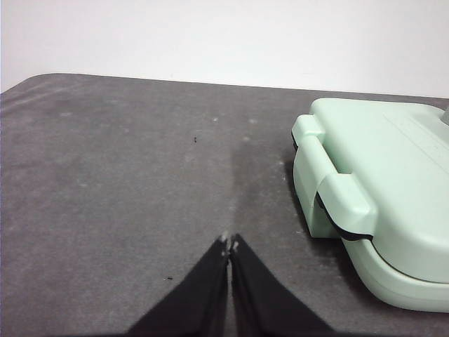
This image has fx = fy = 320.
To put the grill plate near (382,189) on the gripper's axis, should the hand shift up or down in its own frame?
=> down
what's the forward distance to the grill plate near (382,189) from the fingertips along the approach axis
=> 104 millimetres
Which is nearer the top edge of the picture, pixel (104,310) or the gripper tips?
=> the gripper tips
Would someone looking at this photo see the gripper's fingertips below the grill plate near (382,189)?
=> yes
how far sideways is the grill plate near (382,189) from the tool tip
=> 108 millimetres right
